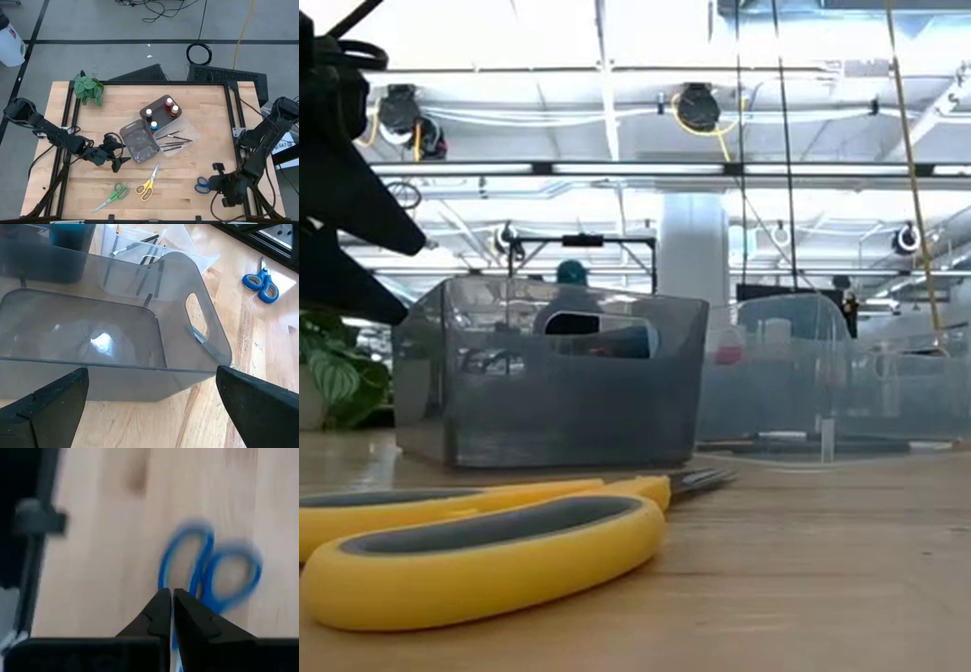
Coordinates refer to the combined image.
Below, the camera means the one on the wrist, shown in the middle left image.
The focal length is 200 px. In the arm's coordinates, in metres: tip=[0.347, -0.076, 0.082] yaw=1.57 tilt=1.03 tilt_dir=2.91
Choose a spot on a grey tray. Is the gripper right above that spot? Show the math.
Grey tray: at (87, 336)
Going straight down, the gripper lands at: (107, 418)
Error right in the image ≈ -0.028 m
Error up in the image ≈ 0.084 m
Image right, in the arm's axes = (cos(yaw), sin(yaw)) = (cos(1.57), sin(1.57)) = (0.001, 1.000)
Image up, in the arm's axes = (-sin(yaw), cos(yaw)) = (-1.000, 0.001)
Move = error right × image right + error up × image up = -0.028 × (0.001, 1.000) + 0.084 × (-1.000, 0.001) = (-0.084, -0.028) m
Target = tip + move = (0.347, -0.076) + (-0.084, -0.028) = (0.263, -0.104) m
Length of the move = √((-0.084)² + (-0.028)²) = 0.089 m
Lined up (within 0.02 m)? 0.089 ≥ 0.02, so no
